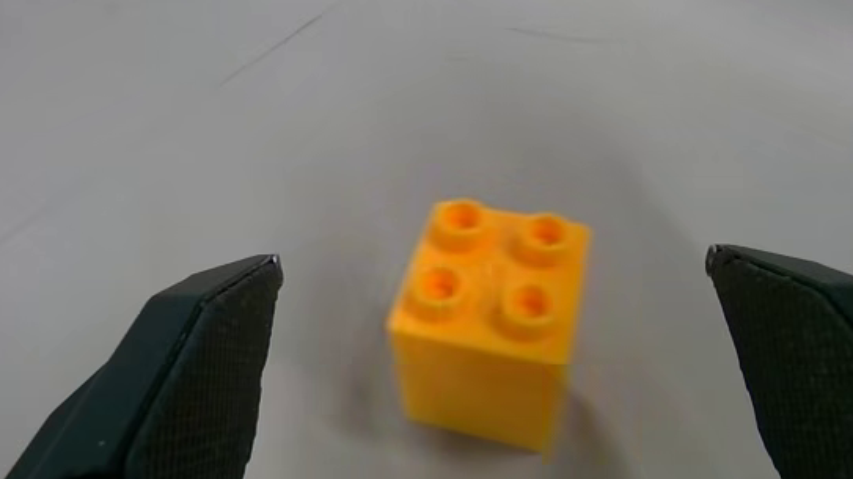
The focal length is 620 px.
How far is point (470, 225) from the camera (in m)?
0.12
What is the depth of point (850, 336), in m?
0.07
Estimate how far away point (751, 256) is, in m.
0.09
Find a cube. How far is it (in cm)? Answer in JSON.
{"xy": [492, 322], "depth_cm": 10.7}
